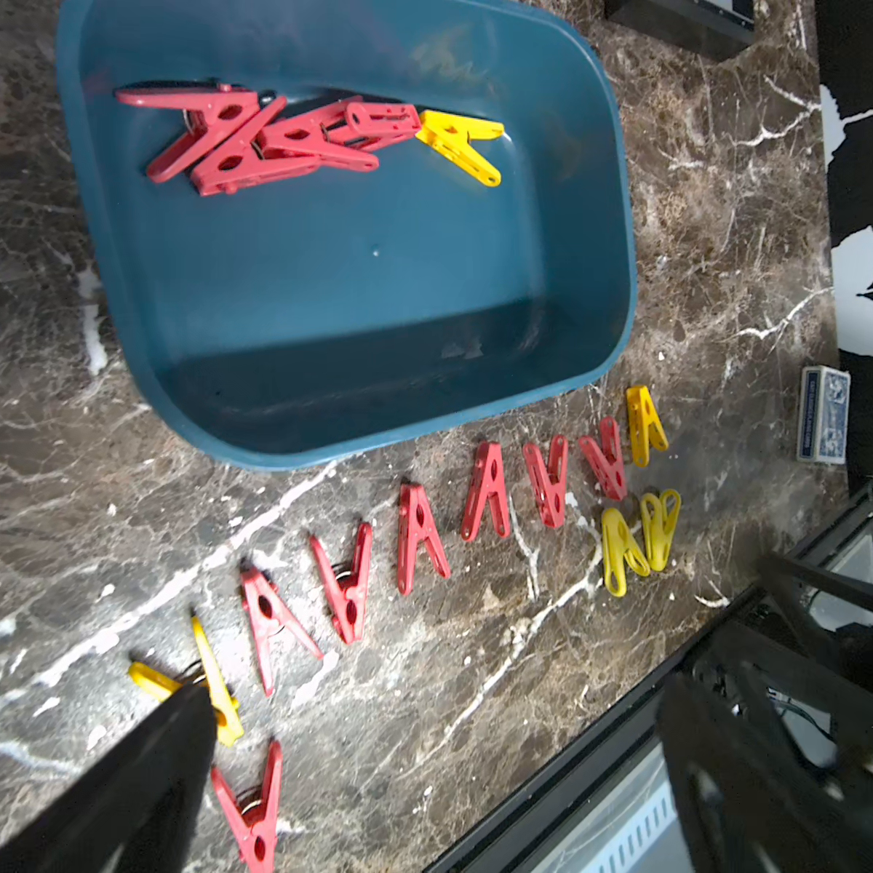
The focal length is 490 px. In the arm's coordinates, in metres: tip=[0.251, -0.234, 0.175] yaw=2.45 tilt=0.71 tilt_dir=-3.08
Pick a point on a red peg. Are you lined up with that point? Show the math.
Red peg: pixel (416, 513)
Going straight down, the gripper lands at: (251, 537)
Gap right in the image ≈ 0.086 m
Gap up in the image ≈ 0.003 m
Image right, in the arm's axes = (cos(yaw), sin(yaw)) = (cos(2.45), sin(2.45)) = (-0.770, 0.638)
Image up, in the arm's axes = (-sin(yaw), cos(yaw)) = (-0.638, -0.770)
Move = gap right * image right + gap up * image up = 0.086 * (-0.770, 0.638) + 0.003 * (-0.638, -0.770) = (-0.068, 0.053) m
Goal = tip + move = (0.251, -0.234) + (-0.068, 0.053) = (0.183, -0.181) m
Length of the move = sqrt((-0.068)^2 + 0.053^2) = 0.086 m
Lined up (within 0.02 m)? 0.086 >= 0.02, so no
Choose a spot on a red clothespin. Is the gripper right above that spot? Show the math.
Red clothespin: pixel (343, 589)
Going straight down, the gripper lands at: (251, 537)
Gap right in the image ≈ 0.042 m
Gap up in the image ≈ -0.027 m
Image right, in the arm's axes = (cos(yaw), sin(yaw)) = (cos(2.45), sin(2.45)) = (-0.770, 0.638)
Image up, in the arm's axes = (-sin(yaw), cos(yaw)) = (-0.638, -0.770)
Move = gap right * image right + gap up * image up = 0.042 * (-0.770, 0.638) + (-0.027) * (-0.638, -0.770) = (-0.015, 0.048) m
Goal = tip + move = (0.251, -0.234) + (-0.015, 0.048) = (0.236, -0.186) m
Length of the move = sqrt((-0.015)^2 + 0.048^2) = 0.050 m
Lined up (within 0.02 m)? 0.050 >= 0.02, so no
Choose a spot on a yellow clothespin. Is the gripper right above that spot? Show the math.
Yellow clothespin: pixel (445, 132)
Going straight down, the gripper lands at: (251, 537)
Gap right in the image ≈ 0.097 m
Gap up in the image ≈ 0.196 m
Image right, in the arm's axes = (cos(yaw), sin(yaw)) = (cos(2.45), sin(2.45)) = (-0.770, 0.638)
Image up, in the arm's axes = (-sin(yaw), cos(yaw)) = (-0.638, -0.770)
Move = gap right * image right + gap up * image up = 0.097 * (-0.770, 0.638) + 0.196 * (-0.638, -0.770) = (-0.200, -0.089) m
Goal = tip + move = (0.251, -0.234) + (-0.200, -0.089) = (0.051, -0.323) m
Length of the move = sqrt((-0.200)^2 + (-0.089)^2) = 0.219 m
Lined up (within 0.02 m)? 0.219 >= 0.02, so no
